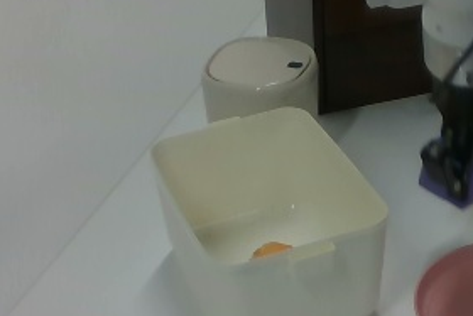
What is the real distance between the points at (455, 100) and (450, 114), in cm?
2.0
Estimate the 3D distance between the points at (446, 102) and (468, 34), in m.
0.10
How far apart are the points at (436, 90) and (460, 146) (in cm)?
6.4
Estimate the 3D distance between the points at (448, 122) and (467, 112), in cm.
2.7
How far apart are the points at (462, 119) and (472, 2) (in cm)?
14.5
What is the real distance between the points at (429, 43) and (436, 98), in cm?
7.7
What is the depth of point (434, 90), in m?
0.96
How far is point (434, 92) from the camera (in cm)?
96.5
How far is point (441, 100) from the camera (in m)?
0.96
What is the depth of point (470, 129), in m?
0.98
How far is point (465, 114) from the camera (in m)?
0.95
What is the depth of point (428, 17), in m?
0.89
